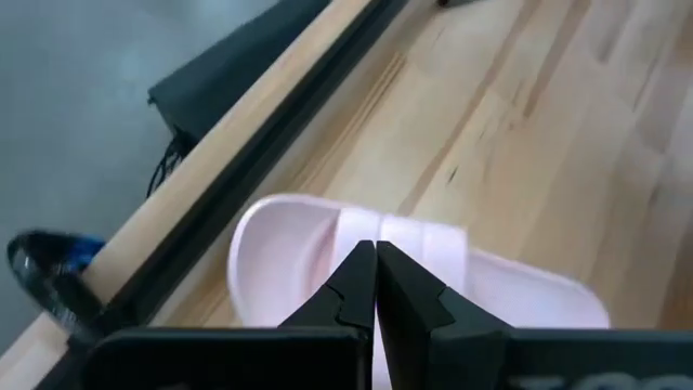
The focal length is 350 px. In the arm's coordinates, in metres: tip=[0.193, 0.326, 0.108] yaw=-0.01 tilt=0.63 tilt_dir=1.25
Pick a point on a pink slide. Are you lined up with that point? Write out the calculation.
Pink slide: at (299, 231)
Where the gripper would land if lowered vertically: (323, 273)
Offset right in the picture ≈ -0.017 m
Offset up in the picture ≈ 0.023 m
Picture right, in the arm's axes = (cos(yaw), sin(yaw)) = (cos(-0.01), sin(-0.01)) = (1.000, -0.010)
Picture up, in the arm's axes = (-sin(yaw), cos(yaw)) = (0.010, 1.000)
Move = offset right × picture right + offset up × picture up = -0.017 × (1.000, -0.010) + 0.023 × (0.010, 1.000) = (-0.017, 0.023) m
New position = tip + move = (0.193, 0.326) + (-0.017, 0.023) = (0.176, 0.349) m
Distance to move = √((-0.017)² + 0.023²) = 0.029 m
Lined up (within 0.02 m)? 0.029 ≥ 0.02, so no
